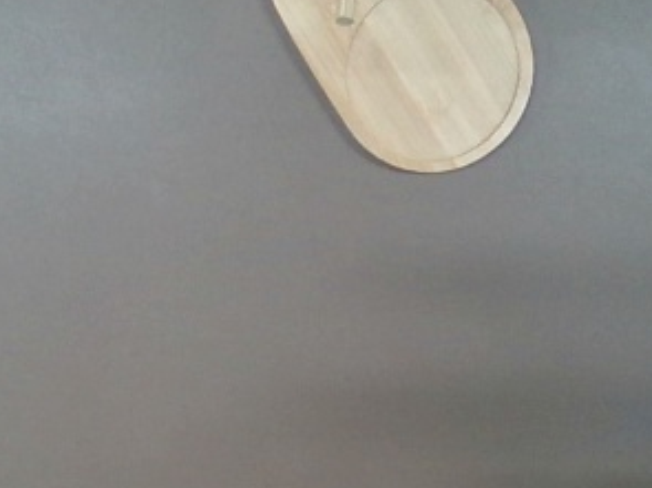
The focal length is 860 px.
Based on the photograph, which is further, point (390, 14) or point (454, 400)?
point (454, 400)

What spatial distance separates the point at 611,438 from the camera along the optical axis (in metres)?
0.662

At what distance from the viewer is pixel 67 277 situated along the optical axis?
0.608 meters

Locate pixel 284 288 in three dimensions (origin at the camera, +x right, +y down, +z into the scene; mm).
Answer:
(-32, 33, 625)

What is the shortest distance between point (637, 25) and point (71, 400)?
1.579 ft

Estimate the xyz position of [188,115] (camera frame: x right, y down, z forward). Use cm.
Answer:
(-9.7, -8.9, 60.7)

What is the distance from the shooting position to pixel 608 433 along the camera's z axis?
662 millimetres

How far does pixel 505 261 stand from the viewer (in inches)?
25.20

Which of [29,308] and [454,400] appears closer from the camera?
[29,308]

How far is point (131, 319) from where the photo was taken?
61.6 centimetres

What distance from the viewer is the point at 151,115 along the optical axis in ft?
1.980

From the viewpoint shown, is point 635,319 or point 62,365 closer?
point 62,365

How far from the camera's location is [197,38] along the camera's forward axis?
60.2cm

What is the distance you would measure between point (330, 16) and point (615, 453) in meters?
0.386

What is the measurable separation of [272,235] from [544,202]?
0.195m

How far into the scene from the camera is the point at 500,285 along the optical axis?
0.642 meters

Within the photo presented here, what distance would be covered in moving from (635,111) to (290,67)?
0.244 meters

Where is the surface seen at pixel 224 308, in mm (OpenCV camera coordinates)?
(-75, 47, 622)

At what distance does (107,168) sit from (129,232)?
1.88 inches

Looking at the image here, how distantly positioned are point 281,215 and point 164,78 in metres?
0.126

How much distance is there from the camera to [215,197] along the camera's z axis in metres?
0.614
